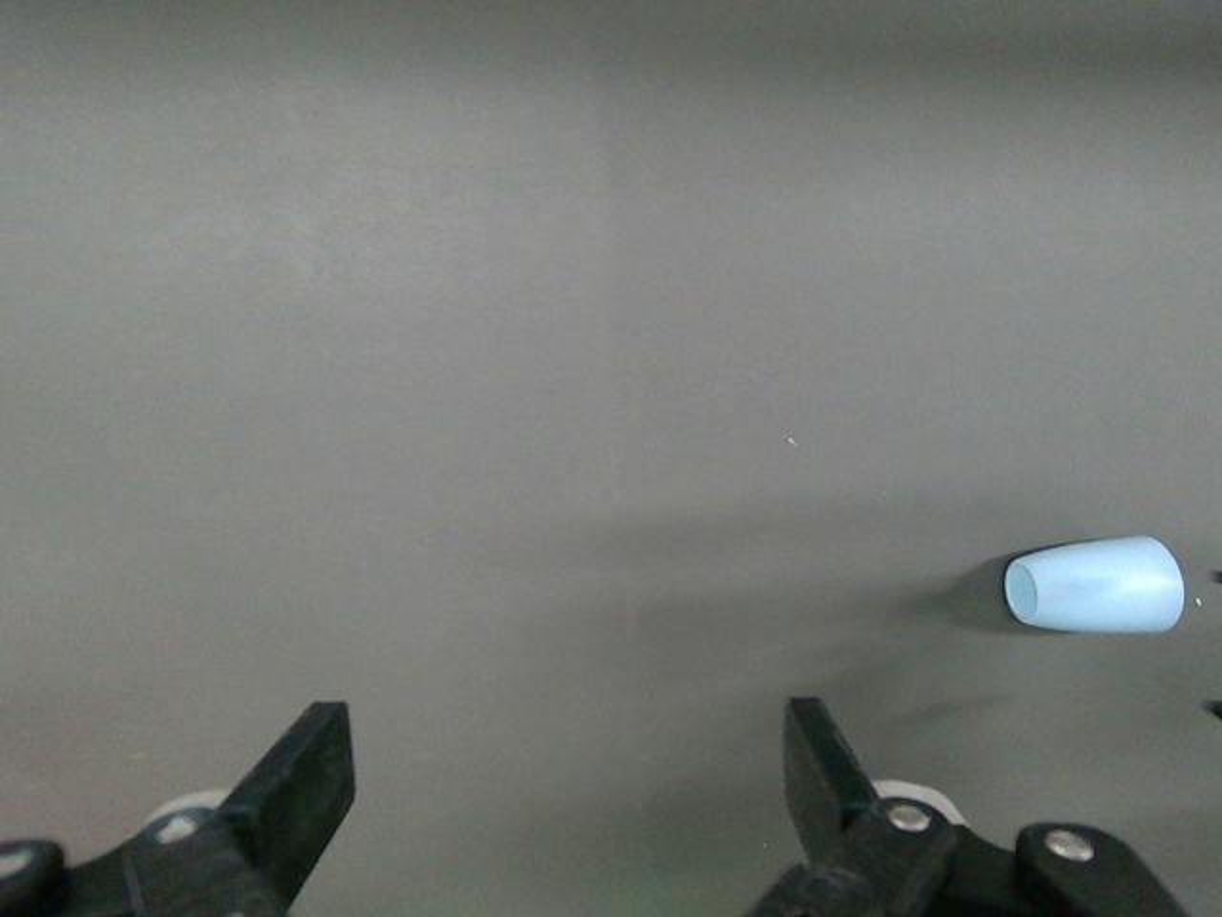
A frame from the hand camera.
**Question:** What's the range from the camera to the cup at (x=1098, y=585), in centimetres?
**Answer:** Its depth is about 56.7 centimetres.

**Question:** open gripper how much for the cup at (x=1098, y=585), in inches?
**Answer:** My estimate is 2.8 inches.

